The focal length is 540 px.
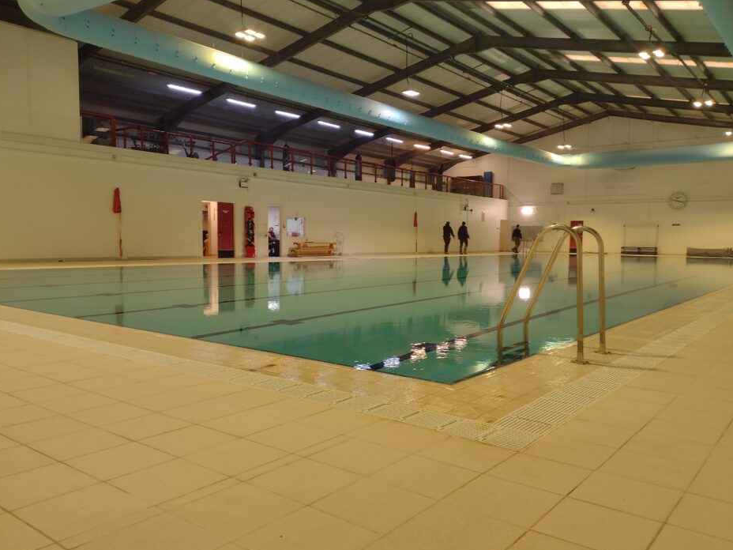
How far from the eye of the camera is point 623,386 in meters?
3.75

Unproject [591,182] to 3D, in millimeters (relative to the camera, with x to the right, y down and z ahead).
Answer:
(13114, -5362, 31134)

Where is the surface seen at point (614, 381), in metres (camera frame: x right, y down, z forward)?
(1.82, 0.78, 3.88)

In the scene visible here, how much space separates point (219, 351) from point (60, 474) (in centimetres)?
258

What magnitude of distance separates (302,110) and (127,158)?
30.1ft

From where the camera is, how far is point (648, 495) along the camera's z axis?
6.85 feet

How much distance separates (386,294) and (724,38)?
751cm

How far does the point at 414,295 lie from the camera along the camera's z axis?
948cm

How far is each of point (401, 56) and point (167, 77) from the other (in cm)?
856

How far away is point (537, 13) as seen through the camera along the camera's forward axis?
15.5 meters

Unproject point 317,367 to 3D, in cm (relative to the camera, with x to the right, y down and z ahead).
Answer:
(-39, 74, 428)

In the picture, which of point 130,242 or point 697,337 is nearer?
point 697,337

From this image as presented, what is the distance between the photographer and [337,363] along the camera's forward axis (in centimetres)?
447

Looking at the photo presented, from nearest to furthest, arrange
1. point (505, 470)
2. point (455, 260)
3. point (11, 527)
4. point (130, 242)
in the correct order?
point (11, 527) < point (505, 470) < point (130, 242) < point (455, 260)

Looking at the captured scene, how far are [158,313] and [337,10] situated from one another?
12634 millimetres

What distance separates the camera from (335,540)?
69.1 inches

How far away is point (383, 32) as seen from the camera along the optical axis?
18067 millimetres

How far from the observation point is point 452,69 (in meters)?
21.8

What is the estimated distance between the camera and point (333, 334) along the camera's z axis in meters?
5.91

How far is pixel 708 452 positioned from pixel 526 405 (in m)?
1.00

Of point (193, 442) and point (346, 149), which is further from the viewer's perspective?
point (346, 149)

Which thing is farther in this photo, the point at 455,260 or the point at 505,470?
the point at 455,260

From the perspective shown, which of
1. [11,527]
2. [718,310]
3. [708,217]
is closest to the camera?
[11,527]
